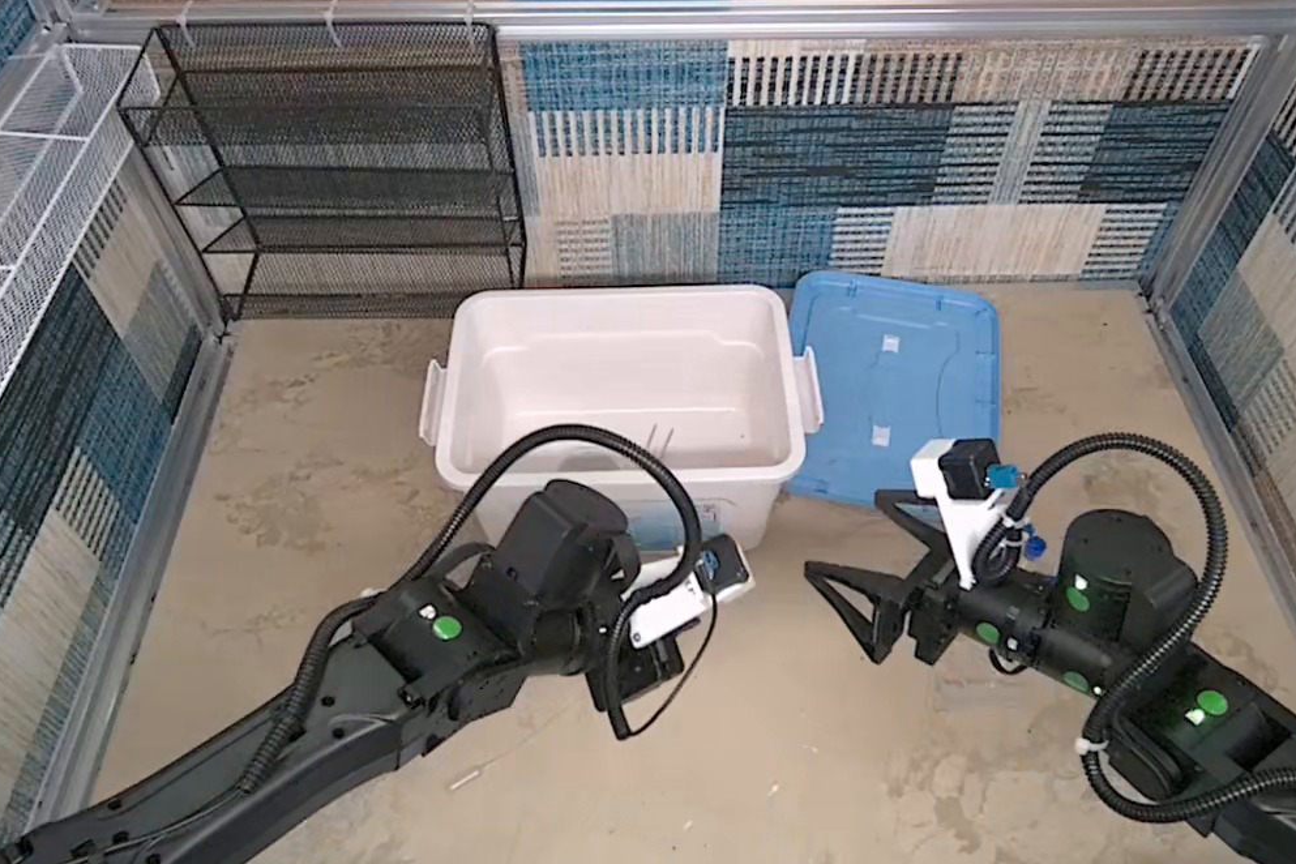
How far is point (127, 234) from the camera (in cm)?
108.5
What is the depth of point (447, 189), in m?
1.148
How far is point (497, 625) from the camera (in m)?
0.584
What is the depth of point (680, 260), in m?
1.245
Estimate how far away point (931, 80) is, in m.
1.072
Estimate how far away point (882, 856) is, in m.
0.819
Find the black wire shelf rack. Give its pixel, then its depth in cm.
(304, 163), 111.7 cm
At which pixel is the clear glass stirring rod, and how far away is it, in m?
(474, 774), 0.861 m
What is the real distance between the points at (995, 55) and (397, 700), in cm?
89.5
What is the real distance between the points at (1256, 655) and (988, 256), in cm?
55.2
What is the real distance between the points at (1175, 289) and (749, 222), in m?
0.554
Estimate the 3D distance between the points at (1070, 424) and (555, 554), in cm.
75.9
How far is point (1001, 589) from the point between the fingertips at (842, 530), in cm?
12.6
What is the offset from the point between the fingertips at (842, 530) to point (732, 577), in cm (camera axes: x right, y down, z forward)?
-8.7, 1.8, -8.9
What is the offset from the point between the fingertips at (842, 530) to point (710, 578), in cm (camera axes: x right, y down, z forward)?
-10.2, 1.9, -8.8
